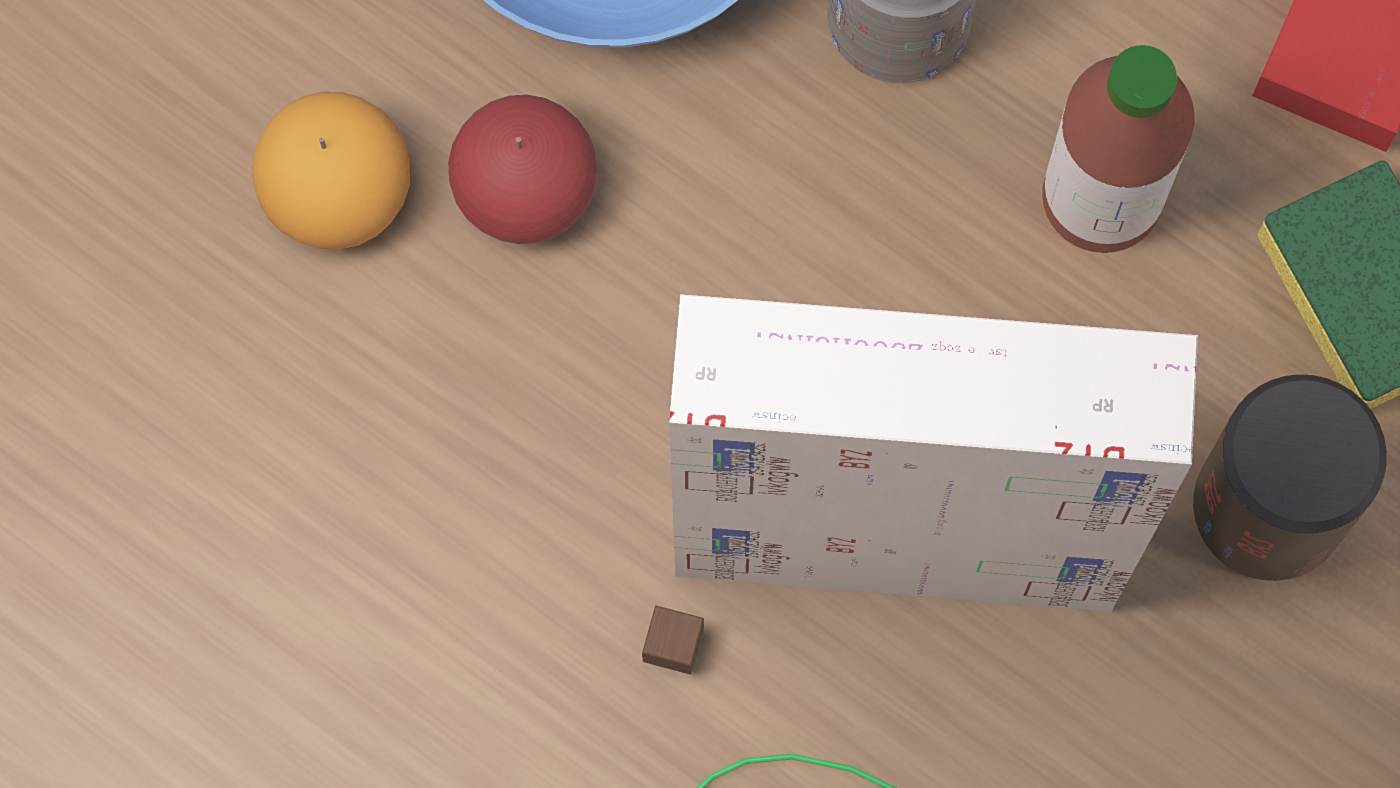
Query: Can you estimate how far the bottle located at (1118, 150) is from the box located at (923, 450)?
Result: 0.25 m
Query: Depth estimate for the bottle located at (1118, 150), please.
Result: 1.61 m
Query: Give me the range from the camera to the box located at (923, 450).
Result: 1.42 m
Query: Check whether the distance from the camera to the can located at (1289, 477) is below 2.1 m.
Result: yes
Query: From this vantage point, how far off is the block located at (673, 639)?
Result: 1.66 m
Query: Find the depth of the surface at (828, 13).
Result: 1.74 m
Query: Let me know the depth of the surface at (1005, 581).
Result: 1.64 m
